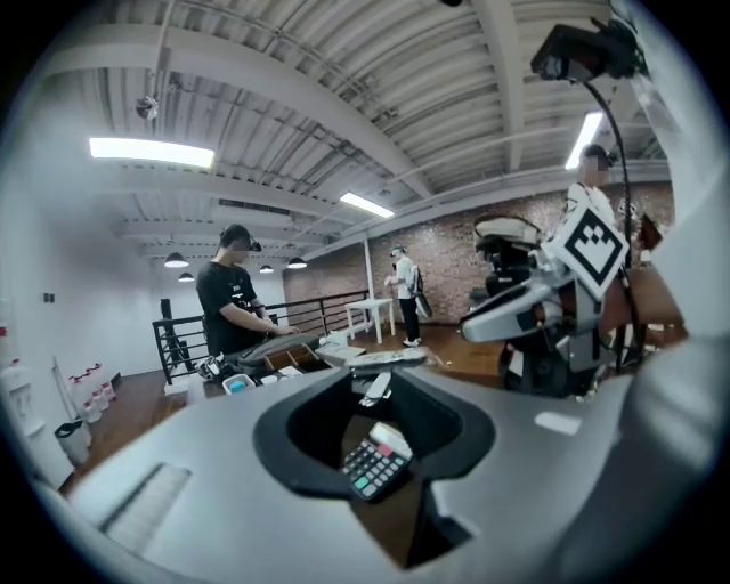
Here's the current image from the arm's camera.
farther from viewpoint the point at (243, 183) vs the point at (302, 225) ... the point at (302, 225)
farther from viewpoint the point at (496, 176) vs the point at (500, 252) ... the point at (496, 176)
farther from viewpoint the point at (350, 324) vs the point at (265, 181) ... the point at (350, 324)
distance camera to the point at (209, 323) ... 0.80 meters
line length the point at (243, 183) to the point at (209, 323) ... 2.42 meters
